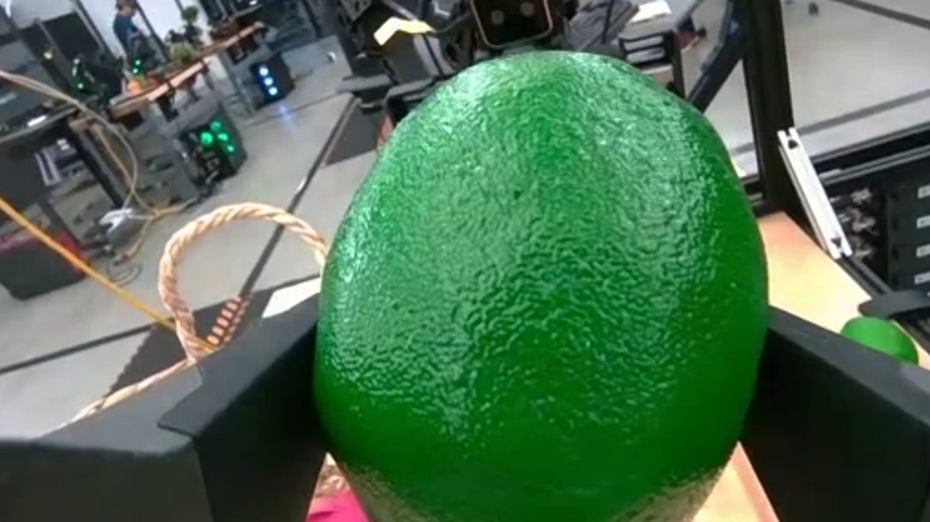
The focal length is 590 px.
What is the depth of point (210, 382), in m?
0.069
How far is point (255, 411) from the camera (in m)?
0.071
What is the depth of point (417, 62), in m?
0.671
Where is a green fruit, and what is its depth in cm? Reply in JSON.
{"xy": [541, 331], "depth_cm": 7.1}
